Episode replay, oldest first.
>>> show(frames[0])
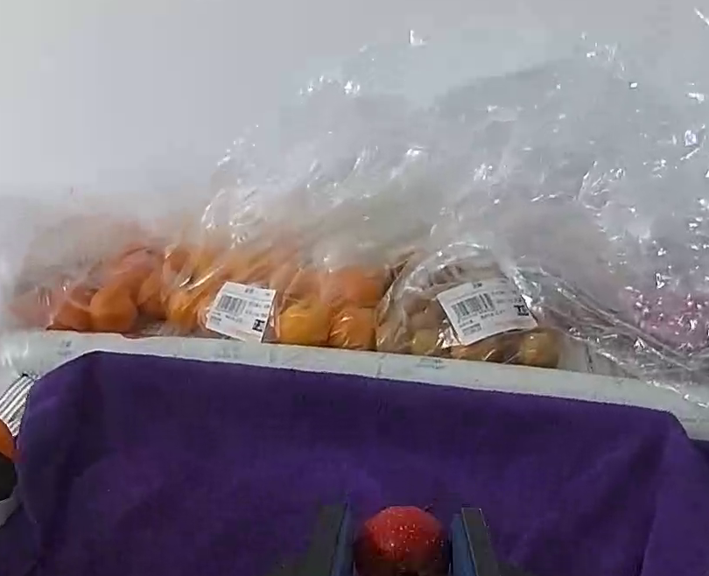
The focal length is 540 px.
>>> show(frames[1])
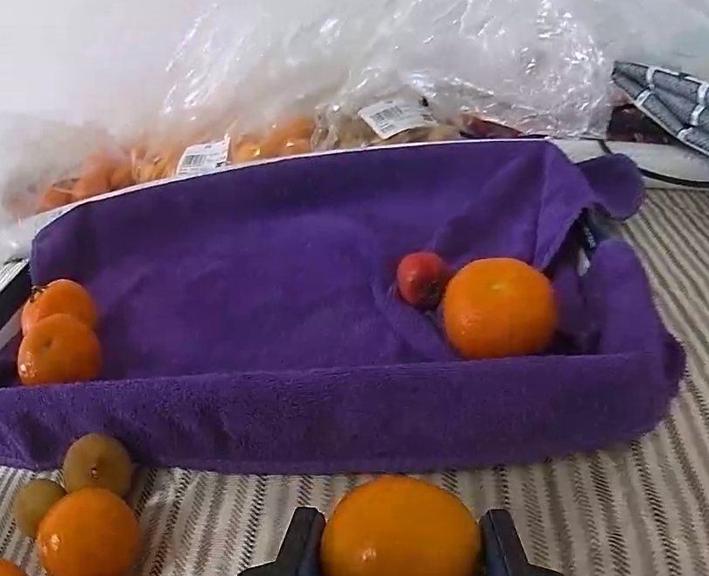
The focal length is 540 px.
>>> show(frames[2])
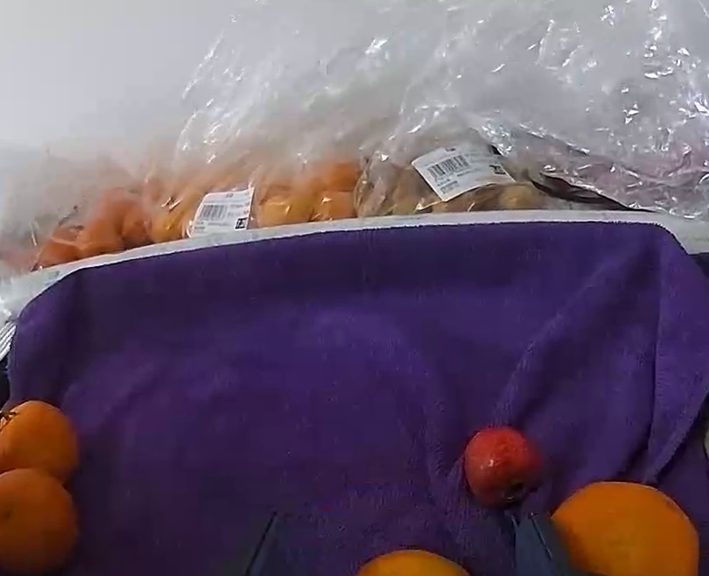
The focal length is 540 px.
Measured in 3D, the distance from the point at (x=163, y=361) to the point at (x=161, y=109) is 253 mm.
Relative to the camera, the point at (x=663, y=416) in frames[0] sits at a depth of 206 mm.
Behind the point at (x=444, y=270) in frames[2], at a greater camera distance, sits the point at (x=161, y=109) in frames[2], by 171 mm.
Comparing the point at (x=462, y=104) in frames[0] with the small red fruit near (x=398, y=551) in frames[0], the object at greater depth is the point at (x=462, y=104) in frames[0].
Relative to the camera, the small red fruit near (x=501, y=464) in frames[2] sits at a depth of 142 mm.
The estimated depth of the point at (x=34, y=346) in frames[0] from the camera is 337 mm.
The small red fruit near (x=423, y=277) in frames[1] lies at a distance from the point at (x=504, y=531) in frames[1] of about 138 mm.
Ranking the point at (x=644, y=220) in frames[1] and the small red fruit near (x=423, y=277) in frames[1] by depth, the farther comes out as the point at (x=644, y=220) in frames[1].
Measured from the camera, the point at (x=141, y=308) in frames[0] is 398 mm away.
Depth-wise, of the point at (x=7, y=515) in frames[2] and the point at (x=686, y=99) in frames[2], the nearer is the point at (x=7, y=515) in frames[2].
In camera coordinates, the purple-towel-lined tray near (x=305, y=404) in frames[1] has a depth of 157 mm.
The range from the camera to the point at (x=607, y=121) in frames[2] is 255 mm.
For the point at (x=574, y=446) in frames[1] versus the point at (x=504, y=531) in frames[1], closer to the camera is the point at (x=504, y=531) in frames[1].
